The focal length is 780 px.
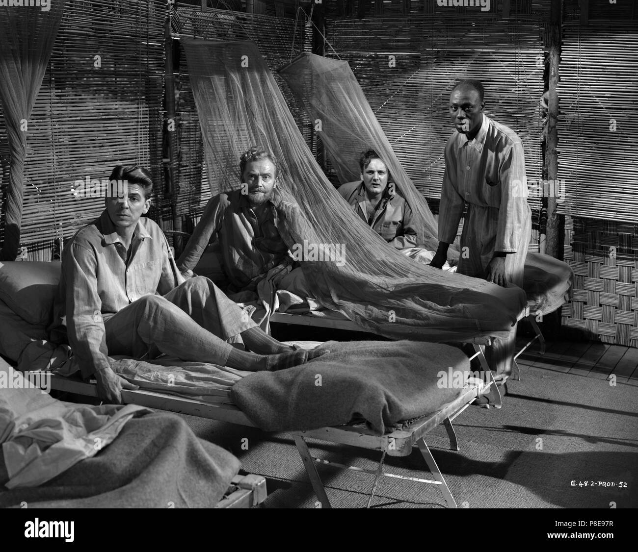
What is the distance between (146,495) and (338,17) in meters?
4.80

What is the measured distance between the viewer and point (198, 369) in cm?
323

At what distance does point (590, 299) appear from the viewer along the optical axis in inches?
207

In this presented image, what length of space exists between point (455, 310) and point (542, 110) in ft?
7.07

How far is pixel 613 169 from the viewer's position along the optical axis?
505 centimetres

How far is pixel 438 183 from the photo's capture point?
230 inches

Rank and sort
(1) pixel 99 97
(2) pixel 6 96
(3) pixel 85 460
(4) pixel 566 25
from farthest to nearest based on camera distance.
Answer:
(4) pixel 566 25
(1) pixel 99 97
(2) pixel 6 96
(3) pixel 85 460

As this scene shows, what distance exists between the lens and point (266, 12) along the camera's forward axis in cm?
574

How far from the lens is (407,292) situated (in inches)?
160

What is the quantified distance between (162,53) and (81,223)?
4.06ft

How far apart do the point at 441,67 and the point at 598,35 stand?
1142mm

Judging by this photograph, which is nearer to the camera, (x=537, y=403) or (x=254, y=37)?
(x=537, y=403)

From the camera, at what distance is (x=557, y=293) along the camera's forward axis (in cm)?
454

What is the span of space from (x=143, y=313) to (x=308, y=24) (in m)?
3.58

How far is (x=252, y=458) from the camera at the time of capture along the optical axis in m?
3.40

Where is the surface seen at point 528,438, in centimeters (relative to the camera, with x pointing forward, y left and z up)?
(369, -99, -76)

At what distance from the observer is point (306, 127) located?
20.0 ft

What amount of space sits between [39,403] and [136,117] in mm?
2318

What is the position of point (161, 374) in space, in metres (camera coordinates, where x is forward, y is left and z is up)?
(3.20, 0.64, -0.40)

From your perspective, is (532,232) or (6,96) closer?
(6,96)

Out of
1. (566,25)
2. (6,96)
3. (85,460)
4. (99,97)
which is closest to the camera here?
(85,460)

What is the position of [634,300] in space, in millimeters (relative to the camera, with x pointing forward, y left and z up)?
(5102, -2058, -158)
